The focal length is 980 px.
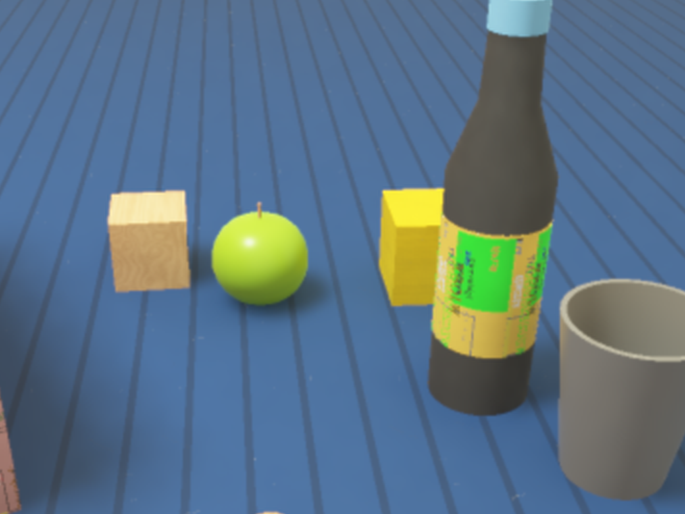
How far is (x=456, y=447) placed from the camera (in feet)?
1.77

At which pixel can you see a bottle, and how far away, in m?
(497, 220), 0.511 m

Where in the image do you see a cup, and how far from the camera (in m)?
(630, 393), 0.465 m

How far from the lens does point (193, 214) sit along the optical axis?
807 mm

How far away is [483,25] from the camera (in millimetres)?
1377

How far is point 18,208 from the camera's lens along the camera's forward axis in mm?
810

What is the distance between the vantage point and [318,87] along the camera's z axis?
43.98 inches

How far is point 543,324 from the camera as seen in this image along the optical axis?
66.2cm
